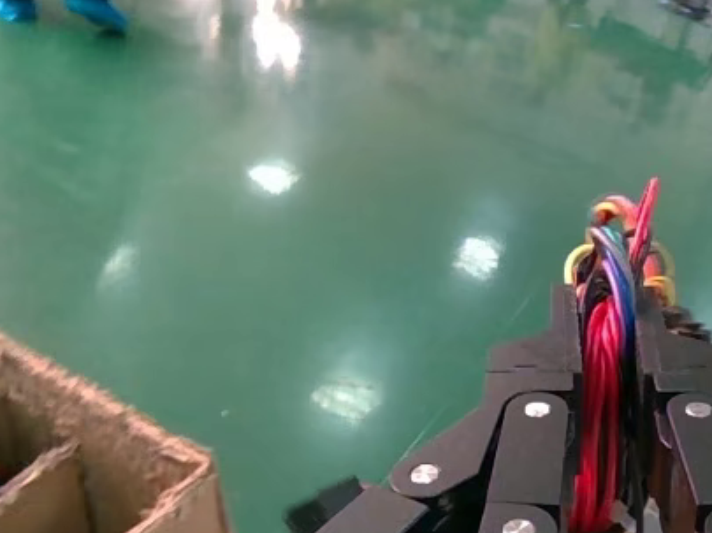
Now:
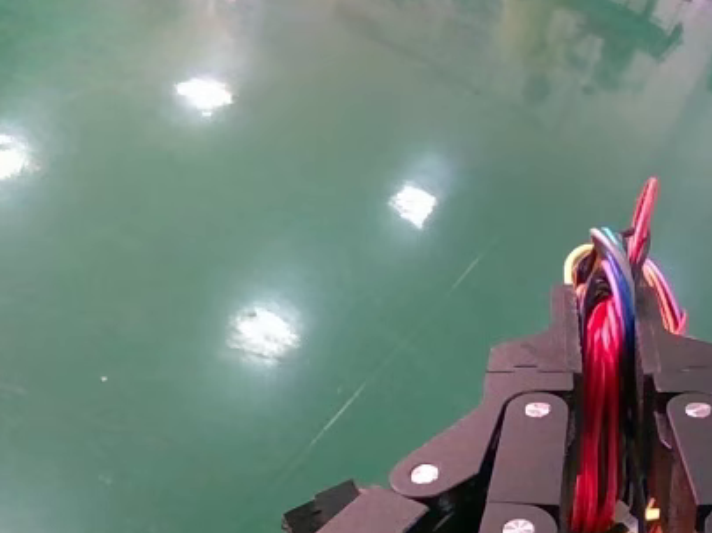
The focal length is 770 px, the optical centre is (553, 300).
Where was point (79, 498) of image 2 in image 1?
hidden
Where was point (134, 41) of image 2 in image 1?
[218, 131]
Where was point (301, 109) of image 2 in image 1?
[367, 173]
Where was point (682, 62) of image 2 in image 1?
out of view
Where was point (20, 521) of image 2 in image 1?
out of view
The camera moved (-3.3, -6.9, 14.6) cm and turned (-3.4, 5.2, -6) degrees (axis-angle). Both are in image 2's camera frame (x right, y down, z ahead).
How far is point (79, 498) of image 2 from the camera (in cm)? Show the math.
Match in image 1: hidden, so can't triangulate
Depth by eye ≈ 115.6 cm
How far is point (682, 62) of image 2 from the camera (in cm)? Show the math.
Match in image 1: out of view, so can't triangulate
Depth by eye ≈ 407.4 cm
